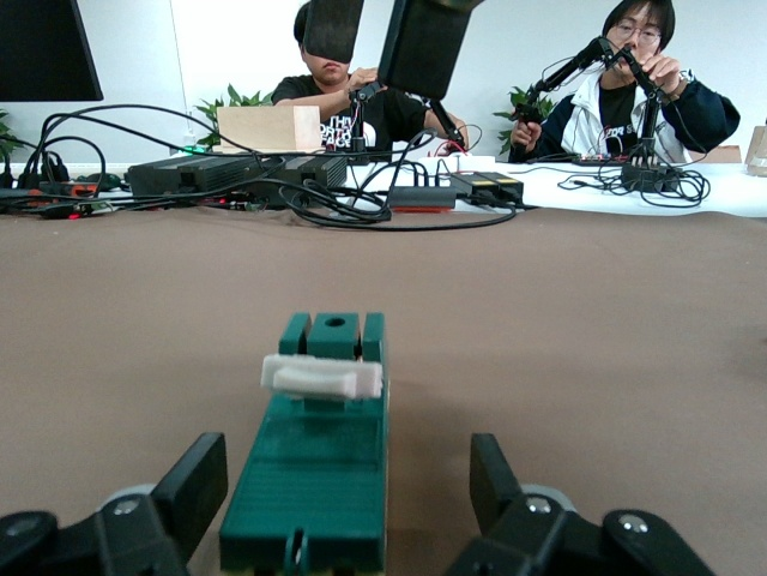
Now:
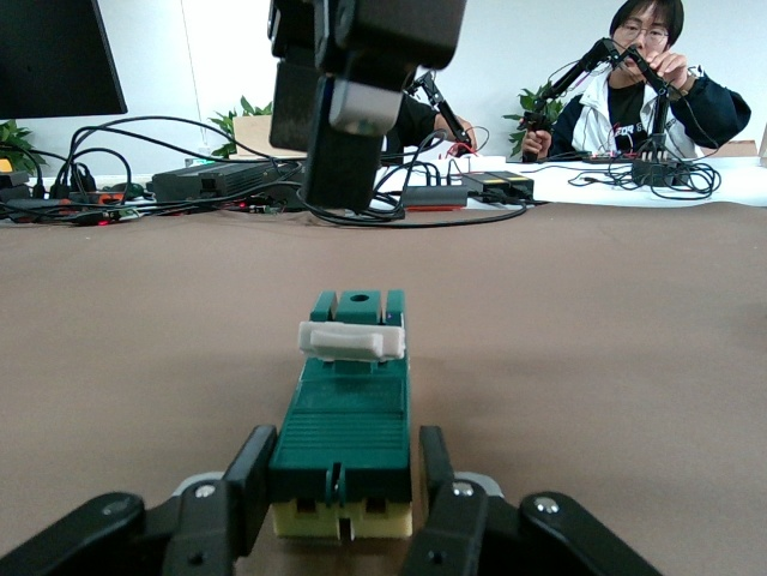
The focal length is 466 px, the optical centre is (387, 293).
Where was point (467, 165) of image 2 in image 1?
[456, 164]
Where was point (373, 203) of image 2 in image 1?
[358, 203]
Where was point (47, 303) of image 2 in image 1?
[0, 307]
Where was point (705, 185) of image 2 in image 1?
[694, 192]
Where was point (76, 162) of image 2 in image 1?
[47, 150]
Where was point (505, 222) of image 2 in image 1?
[493, 227]
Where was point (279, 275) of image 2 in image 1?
[256, 281]
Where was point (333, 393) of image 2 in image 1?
[300, 436]
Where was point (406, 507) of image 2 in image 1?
[378, 573]
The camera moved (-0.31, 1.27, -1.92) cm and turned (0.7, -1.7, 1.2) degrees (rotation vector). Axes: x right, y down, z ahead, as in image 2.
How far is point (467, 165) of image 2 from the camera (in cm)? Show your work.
Same point in image 1: (456, 164)
Lens distortion: small
Without the rotation = (456, 164) rotated by (-0.7, 1.7, -1.2) degrees = (467, 168)
Disparity in y = 168 − 165 = 3 px, too small to triangulate
Depth ≈ 104.7 cm
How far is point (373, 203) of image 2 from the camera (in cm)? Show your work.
Same point in image 1: (358, 203)
Lens distortion: small
Without the rotation = (358, 203) rotated by (-0.7, 1.7, -1.2) degrees = (370, 209)
Disparity in y = 209 − 203 = 6 px, too small to triangulate
Depth ≈ 67.3 cm
